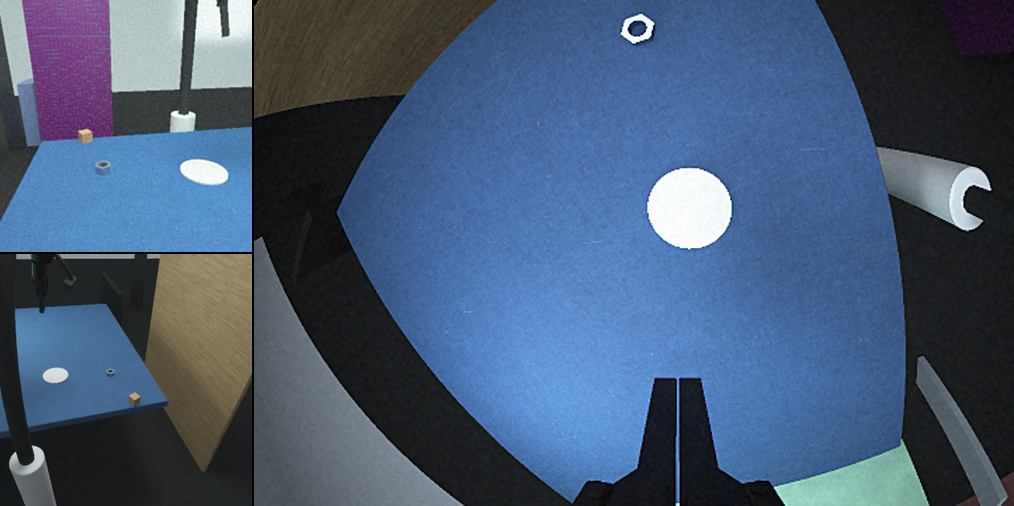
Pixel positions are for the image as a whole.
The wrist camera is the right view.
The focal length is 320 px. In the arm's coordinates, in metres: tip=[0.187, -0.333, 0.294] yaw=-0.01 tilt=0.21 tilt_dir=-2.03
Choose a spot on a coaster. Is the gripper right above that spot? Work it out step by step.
Coaster: at (689, 208)
Going straight down, the gripper lands at: (699, 218)
Offset right in the picture ≈ -0.010 m
Offset up in the picture ≈ 0.012 m
Picture right, in the arm's axes = (cos(yaw), sin(yaw)) = (cos(-0.01), sin(-0.01)) = (1.000, -0.010)
Picture up, in the arm's axes = (-sin(yaw), cos(yaw)) = (0.010, 1.000)
Move = offset right × picture right + offset up × picture up = -0.010 × (1.000, -0.010) + 0.012 × (0.010, 1.000) = (-0.010, 0.012) m
Goal = tip + move = (0.187, -0.333) + (-0.010, 0.012) = (0.177, -0.321) m
Distance to move = √((-0.010)² + 0.012²) = 0.016 m
Lined up (within 0.02 m)? 0.016 < 0.02, so yes
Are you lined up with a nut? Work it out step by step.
Nut: at (634, 24)
Going straight down, the gripper lands at: (699, 218)
Offset right in the picture ≈ -0.072 m
Offset up in the picture ≈ 0.230 m
Picture right, in the arm's axes = (cos(yaw), sin(yaw)) = (cos(-0.01), sin(-0.01)) = (1.000, -0.010)
Picture up, in the arm's axes = (-sin(yaw), cos(yaw)) = (0.010, 1.000)
Move = offset right × picture right + offset up × picture up = -0.072 × (1.000, -0.010) + 0.230 × (0.010, 1.000) = (-0.070, 0.231) m
Goal = tip + move = (0.187, -0.333) + (-0.070, 0.231) = (0.117, -0.102) m
Distance to move = √((-0.070)² + 0.231²) = 0.241 m
Lined up (within 0.02 m)? 0.241 ≥ 0.02, so no
